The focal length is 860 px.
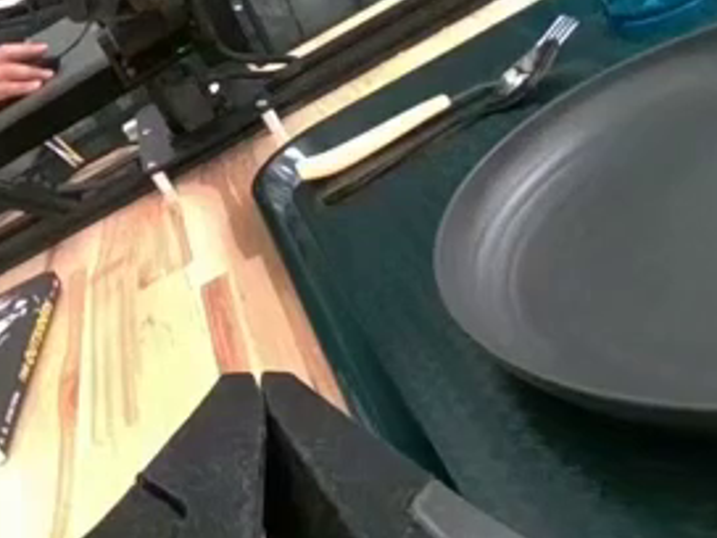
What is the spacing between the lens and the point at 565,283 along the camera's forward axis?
0.38 m

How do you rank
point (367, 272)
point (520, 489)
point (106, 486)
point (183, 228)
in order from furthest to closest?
point (183, 228)
point (367, 272)
point (106, 486)
point (520, 489)

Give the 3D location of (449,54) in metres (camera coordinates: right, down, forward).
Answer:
(0.065, -0.161, 0.662)

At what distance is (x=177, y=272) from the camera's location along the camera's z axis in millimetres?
576

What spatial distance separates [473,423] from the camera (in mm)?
342

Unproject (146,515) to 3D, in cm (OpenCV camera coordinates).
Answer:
(-1.7, 1.9, 6.6)

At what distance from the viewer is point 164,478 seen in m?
0.07

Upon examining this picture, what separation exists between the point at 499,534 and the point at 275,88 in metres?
0.73

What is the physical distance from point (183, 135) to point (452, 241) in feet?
1.33

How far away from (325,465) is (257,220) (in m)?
0.52

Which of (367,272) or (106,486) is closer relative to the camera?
(106,486)

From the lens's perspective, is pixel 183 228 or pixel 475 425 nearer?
pixel 475 425

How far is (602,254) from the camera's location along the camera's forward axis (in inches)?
15.13

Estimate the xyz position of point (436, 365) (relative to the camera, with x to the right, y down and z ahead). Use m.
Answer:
(0.032, 0.041, 0.382)

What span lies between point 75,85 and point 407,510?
3.501 ft

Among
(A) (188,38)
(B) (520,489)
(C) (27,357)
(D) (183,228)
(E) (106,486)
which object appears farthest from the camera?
(A) (188,38)

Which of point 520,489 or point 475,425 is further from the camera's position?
point 475,425

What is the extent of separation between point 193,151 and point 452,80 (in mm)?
231

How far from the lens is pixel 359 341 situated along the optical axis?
41.7 cm

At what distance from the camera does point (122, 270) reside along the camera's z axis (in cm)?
62.0

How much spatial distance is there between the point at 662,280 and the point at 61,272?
18.53 inches

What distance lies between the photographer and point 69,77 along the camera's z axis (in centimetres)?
104.0

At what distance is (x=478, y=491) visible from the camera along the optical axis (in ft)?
1.03
